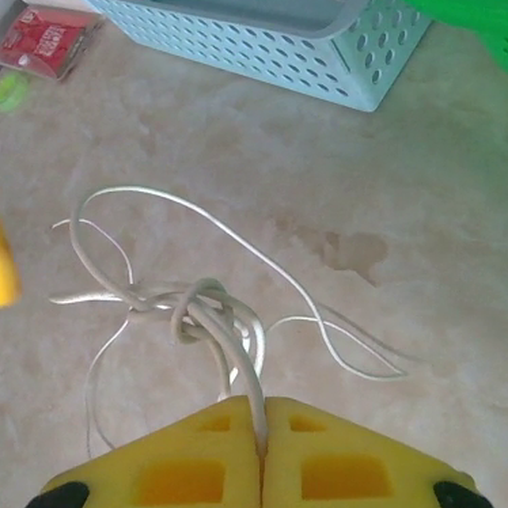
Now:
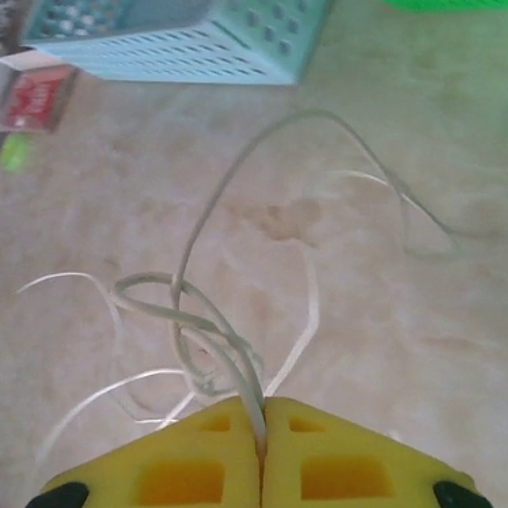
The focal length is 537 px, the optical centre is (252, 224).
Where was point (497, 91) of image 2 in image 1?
out of view
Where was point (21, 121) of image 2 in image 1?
[23, 60]
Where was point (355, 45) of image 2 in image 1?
[445, 91]
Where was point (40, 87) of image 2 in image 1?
[51, 28]
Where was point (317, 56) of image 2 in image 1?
[399, 90]
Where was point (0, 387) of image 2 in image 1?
out of view
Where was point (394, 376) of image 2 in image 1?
[452, 435]
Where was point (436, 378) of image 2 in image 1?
[497, 446]
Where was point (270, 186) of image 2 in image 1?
[331, 211]
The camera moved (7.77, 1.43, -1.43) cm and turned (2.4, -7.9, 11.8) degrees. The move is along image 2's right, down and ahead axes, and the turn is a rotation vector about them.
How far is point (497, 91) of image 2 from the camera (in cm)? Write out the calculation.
Match in image 1: out of view, so can't triangulate
Depth by eye ≈ 24.4 cm
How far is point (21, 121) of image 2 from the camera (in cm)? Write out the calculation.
Match in image 1: (23, 60)
Lens distortion: small
Corrected for the turn = (23, 60) rotated by (-2.4, 7.9, -11.8) degrees = (83, 131)
Disparity in x = 83 - 21 = 62 px
Pixels from centre = 83 - 252 = -169 px
Depth = (focal length · move right - pixels from centre · move ahead) / disparity = (537 · 7.77 - (-169) · (-1.43)) / 62 = (4172.49 - 241.67) / 62 = 3930.82 / 62 = 63.4 cm
